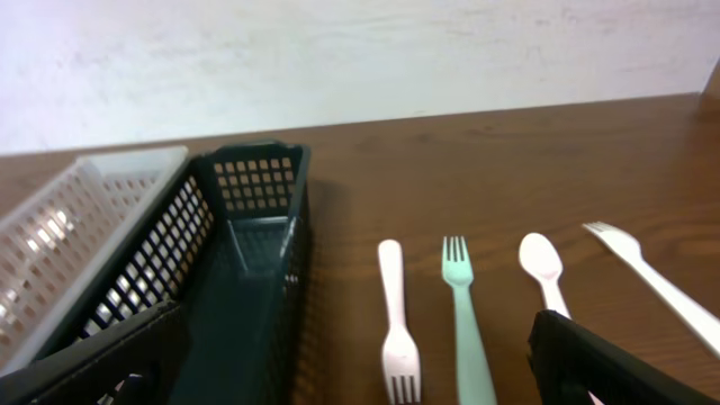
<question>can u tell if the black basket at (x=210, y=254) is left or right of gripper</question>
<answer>Left.</answer>
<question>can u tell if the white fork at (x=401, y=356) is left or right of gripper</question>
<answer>Right.</answer>
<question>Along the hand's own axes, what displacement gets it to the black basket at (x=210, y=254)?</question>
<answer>Left by 15.0 centimeters, then down by 13.3 centimeters, then forward by 24.1 centimeters.</answer>
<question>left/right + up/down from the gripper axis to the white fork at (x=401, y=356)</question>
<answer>Right by 3.0 centimeters, then down by 13.4 centimeters.</answer>
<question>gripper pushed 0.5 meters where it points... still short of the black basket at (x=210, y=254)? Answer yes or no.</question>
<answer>No.</answer>
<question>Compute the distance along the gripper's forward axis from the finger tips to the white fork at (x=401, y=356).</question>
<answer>~11.6 centimeters.</answer>
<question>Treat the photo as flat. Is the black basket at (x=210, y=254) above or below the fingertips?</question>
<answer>Above.</answer>
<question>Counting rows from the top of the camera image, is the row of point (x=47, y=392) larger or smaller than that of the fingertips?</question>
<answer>Larger.</answer>
